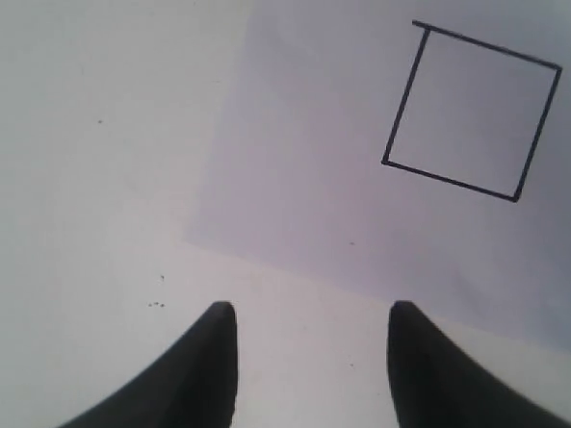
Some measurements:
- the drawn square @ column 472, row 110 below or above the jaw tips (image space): Above
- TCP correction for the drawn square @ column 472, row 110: Right 0.093 m and up 0.029 m
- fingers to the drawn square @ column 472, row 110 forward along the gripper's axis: 0.175 m
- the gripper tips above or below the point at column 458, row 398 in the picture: Above
